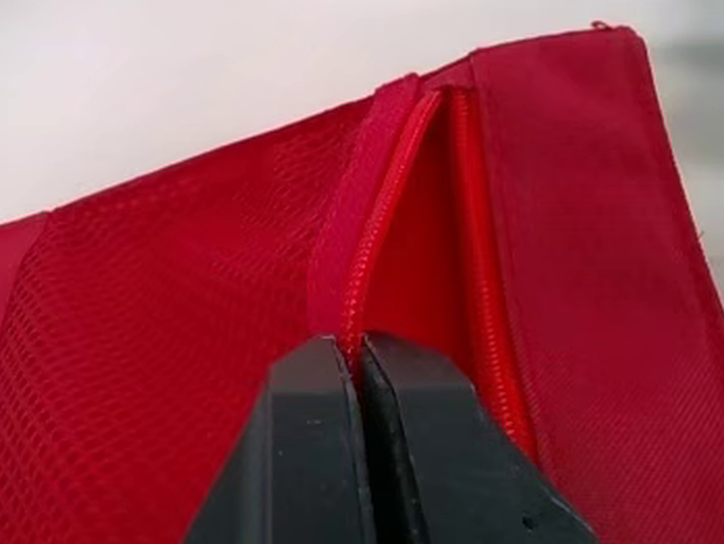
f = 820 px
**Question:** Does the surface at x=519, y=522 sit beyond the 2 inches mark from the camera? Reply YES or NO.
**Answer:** YES

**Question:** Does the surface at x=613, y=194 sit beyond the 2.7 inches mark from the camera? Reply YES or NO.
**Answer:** YES

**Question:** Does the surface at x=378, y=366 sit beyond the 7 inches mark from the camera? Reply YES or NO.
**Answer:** NO

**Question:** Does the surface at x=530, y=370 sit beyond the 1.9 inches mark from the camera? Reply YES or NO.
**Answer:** YES

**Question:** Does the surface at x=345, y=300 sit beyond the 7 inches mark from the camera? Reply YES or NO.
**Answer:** NO

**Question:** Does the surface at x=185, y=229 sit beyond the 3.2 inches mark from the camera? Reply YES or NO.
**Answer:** YES

